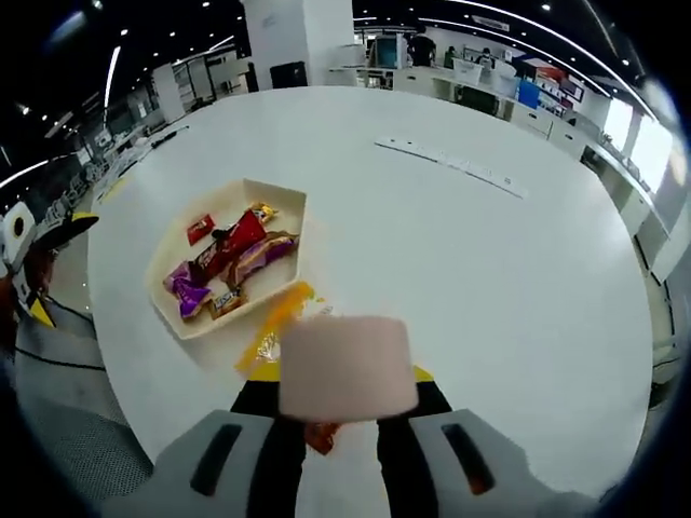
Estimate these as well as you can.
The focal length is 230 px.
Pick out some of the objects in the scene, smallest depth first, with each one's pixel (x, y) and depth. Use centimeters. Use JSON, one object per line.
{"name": "red candy wrapper", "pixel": [320, 436], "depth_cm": 12.5}
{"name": "yellow candy wrapper", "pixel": [265, 348], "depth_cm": 16.2}
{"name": "purple candy wrapper", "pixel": [191, 298], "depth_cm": 18.9}
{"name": "purple candy wrapper", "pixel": [276, 245], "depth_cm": 21.8}
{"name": "red candy wrapper", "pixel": [248, 230], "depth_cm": 22.0}
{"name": "red candy wrapper", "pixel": [202, 228], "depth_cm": 25.4}
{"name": "yellow candy wrapper", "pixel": [262, 210], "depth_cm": 26.3}
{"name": "white tray", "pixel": [227, 204], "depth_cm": 28.5}
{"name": "white power strip", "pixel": [505, 183], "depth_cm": 30.8}

